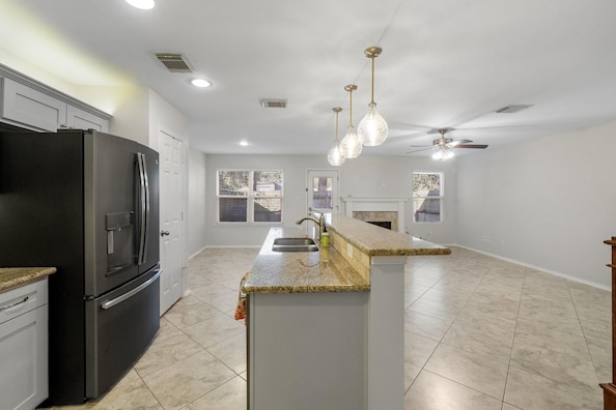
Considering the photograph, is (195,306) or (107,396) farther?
(195,306)

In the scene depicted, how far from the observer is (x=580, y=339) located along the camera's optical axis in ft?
8.57

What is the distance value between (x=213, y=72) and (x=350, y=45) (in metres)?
1.25

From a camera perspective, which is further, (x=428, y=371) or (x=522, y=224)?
(x=522, y=224)

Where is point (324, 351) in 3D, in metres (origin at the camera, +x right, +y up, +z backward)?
(0.08, -0.80, -1.43)

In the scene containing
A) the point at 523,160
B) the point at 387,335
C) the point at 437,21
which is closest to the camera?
the point at 387,335

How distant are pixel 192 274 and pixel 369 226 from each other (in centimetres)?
358

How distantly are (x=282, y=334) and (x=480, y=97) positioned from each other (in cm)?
324

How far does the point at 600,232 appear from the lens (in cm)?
407

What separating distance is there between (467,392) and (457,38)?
2518 mm

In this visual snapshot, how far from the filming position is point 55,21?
164 centimetres

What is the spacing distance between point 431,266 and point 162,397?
192 inches

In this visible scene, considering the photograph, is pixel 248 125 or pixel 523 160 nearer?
pixel 248 125

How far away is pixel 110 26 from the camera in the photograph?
1682 mm

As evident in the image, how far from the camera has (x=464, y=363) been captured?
7.29ft

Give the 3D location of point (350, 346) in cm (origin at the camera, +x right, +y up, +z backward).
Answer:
(22, -77, -144)

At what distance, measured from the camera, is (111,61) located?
213 centimetres

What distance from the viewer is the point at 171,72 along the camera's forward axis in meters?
2.30

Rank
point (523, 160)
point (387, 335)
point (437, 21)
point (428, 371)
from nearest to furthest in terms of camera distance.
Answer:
point (387, 335), point (437, 21), point (428, 371), point (523, 160)

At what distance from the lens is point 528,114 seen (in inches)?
140

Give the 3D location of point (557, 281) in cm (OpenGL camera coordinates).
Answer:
(404, -123, -440)

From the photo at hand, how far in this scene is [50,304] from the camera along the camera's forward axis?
1652mm

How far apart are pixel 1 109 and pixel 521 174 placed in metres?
7.29
